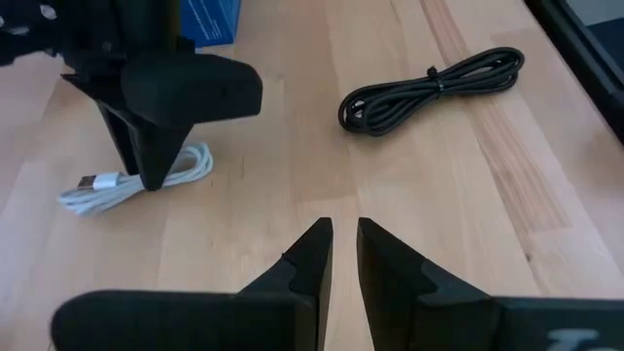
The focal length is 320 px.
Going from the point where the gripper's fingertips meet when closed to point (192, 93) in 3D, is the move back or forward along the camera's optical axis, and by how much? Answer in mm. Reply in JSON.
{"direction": "forward", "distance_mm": 42}

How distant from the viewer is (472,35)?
298 mm

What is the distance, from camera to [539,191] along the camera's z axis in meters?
0.21

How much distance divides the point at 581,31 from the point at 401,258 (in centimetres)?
32.9

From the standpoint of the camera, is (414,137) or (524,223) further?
(414,137)

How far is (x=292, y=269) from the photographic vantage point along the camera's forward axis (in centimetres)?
6.9

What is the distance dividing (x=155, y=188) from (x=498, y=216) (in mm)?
247

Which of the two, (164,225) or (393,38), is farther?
(393,38)

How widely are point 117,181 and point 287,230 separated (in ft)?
0.44

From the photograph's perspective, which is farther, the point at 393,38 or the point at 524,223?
the point at 393,38

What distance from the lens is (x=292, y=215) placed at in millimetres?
229

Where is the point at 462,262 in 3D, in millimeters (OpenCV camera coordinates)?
(94, 53, 199)

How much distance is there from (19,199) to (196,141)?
0.16m

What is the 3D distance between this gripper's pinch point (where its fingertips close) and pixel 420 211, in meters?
0.13

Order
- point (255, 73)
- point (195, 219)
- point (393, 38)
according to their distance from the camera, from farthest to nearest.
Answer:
point (393, 38) → point (195, 219) → point (255, 73)

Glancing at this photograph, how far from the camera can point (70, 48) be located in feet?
0.53

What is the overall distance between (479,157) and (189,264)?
224 millimetres

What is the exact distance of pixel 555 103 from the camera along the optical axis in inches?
9.79

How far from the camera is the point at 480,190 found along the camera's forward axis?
0.724ft

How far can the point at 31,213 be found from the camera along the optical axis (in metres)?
0.26

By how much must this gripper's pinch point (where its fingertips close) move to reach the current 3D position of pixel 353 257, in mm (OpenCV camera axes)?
(16, 33, 101)

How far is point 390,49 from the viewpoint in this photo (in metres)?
0.30

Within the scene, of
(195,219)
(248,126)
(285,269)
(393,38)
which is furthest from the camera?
(393,38)

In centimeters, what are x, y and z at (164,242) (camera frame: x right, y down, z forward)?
(-11.1, 4.6, 23.1)

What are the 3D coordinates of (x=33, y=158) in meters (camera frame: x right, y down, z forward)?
(-0.259, -0.019, 0.287)

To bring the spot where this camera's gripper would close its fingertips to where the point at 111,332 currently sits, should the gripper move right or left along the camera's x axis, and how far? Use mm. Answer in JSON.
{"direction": "left", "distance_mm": 33}

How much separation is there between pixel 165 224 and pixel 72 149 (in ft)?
0.44
